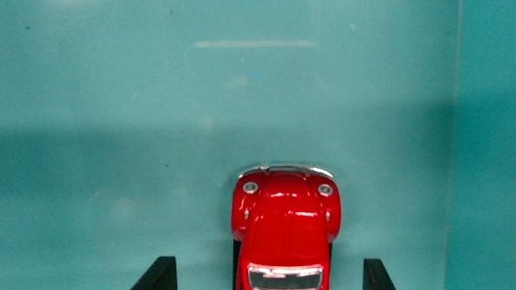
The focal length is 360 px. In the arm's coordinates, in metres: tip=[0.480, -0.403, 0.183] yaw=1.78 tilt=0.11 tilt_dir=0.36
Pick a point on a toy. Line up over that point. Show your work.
Toy: at (286, 206)
Going straight down, the gripper lands at: (272, 270)
Error right in the picture ≈ 0.007 m
Error up in the picture ≈ 0.024 m
Picture right, in the arm's axes = (cos(yaw), sin(yaw)) = (cos(1.78), sin(1.78)) = (-0.208, 0.978)
Picture up, in the arm's axes = (-sin(yaw), cos(yaw)) = (-0.978, -0.208)
Move = error right × picture right + error up × picture up = 0.007 × (-0.208, 0.978) + 0.024 × (-0.978, -0.208) = (-0.025, 0.002) m
New position = tip + move = (0.480, -0.403) + (-0.025, 0.002) = (0.455, -0.401) m
Length of the move = √((-0.025)² + 0.002²) = 0.025 m
Lined up already (within 0.02 m)? 0.025 ≥ 0.02, so no
